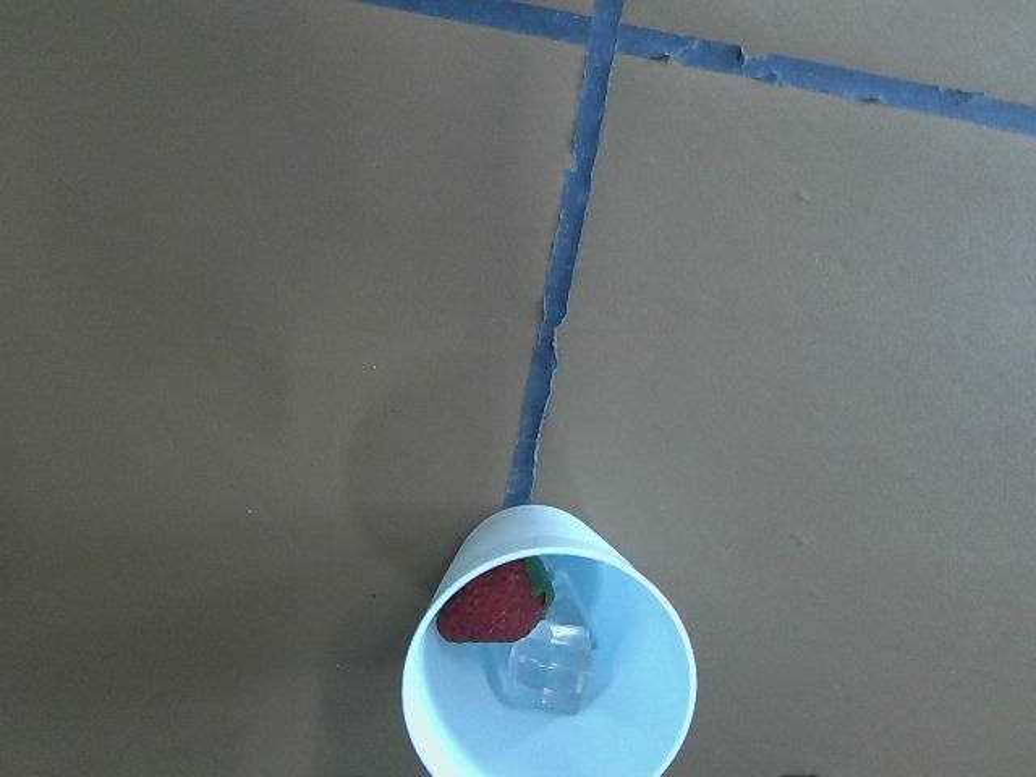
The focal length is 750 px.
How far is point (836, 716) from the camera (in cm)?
29.1
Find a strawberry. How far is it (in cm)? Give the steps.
Pixel: (502, 606)
Edge pixels: (443, 635), (550, 582)
Size in the image = √((550 - 443)² + (635 - 582)²) = 119 px
Actual size ≈ 4.0 cm
Depth = focal length × actual size / size in the image = 750 × 4.0 / 119 = 25.2 cm
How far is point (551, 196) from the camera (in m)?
0.266
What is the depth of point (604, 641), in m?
0.259
